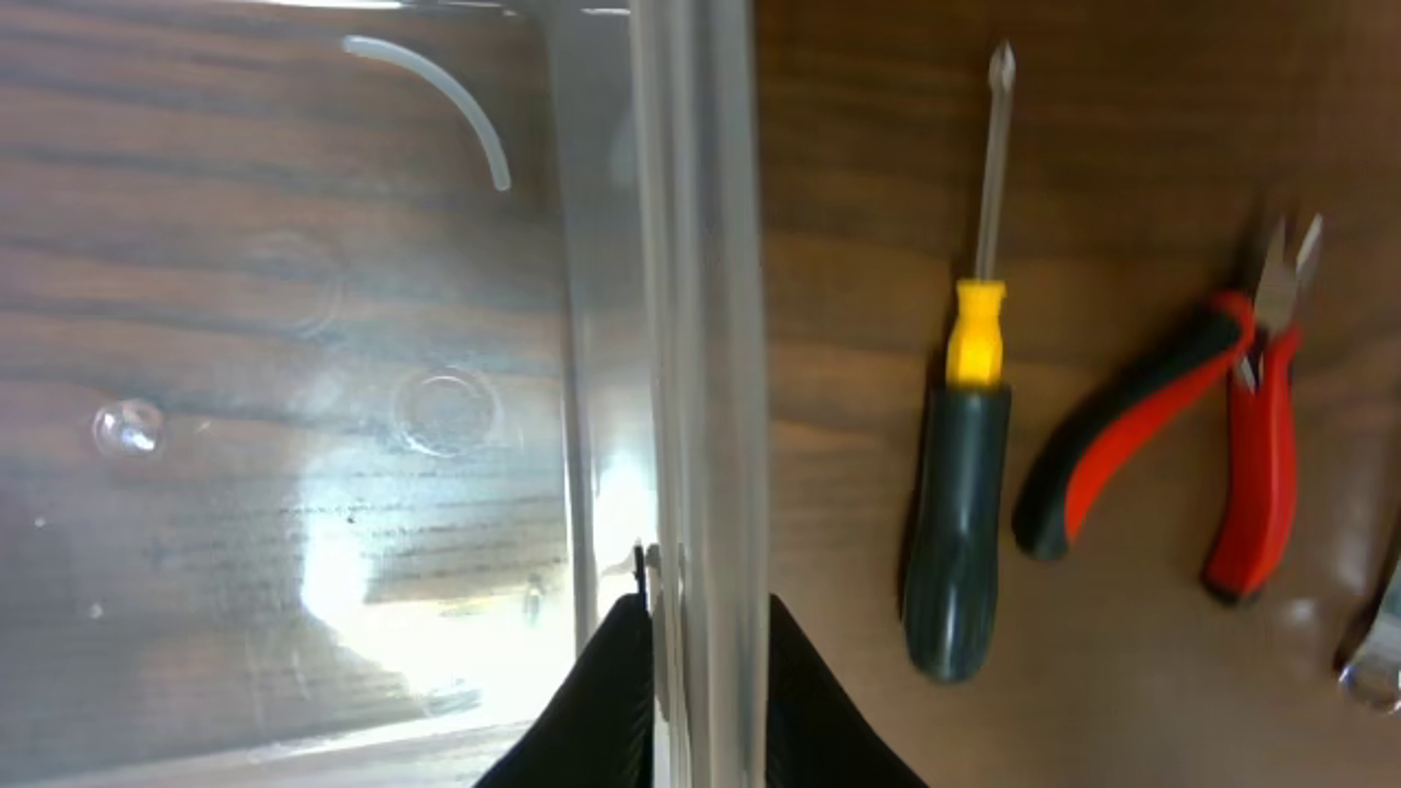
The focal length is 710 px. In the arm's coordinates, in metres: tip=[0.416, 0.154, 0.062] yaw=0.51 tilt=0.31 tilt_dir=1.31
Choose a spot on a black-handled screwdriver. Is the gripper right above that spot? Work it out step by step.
Black-handled screwdriver: pixel (951, 572)
Where the gripper would land: (627, 480)
Error right in the picture: about 0.074 m
Error up in the picture: about -0.023 m
Picture right, in the arm's axes = (cos(yaw), sin(yaw)) = (cos(0.51), sin(0.51)) = (0.873, 0.488)
Picture up, in the arm's axes = (-sin(yaw), cos(yaw)) = (-0.488, 0.873)
Move = error right * picture right + error up * picture up = 0.074 * (0.873, 0.488) + (-0.023) * (-0.488, 0.873) = (0.076, 0.016) m
Goal = tip + move = (0.416, 0.154) + (0.076, 0.016) = (0.492, 0.170) m
Length of the move = sqrt(0.076^2 + 0.016^2) = 0.078 m
Lined up (within 0.02 m)? 0.078 >= 0.02, so no
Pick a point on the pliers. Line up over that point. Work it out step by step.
Pliers: pixel (1237, 342)
Where the gripper would land: (627, 480)
Error right in the picture: about 0.152 m
Error up in the picture: about 0.030 m
Picture right, in the arm's axes = (cos(yaw), sin(yaw)) = (cos(0.51), sin(0.51)) = (0.873, 0.488)
Picture up, in the arm's axes = (-sin(yaw), cos(yaw)) = (-0.488, 0.873)
Move = error right * picture right + error up * picture up = 0.152 * (0.873, 0.488) + 0.030 * (-0.488, 0.873) = (0.118, 0.100) m
Goal = tip + move = (0.416, 0.154) + (0.118, 0.100) = (0.534, 0.254) m
Length of the move = sqrt(0.118^2 + 0.100^2) = 0.155 m
Already lined up (within 0.02 m)? 0.155 >= 0.02, so no
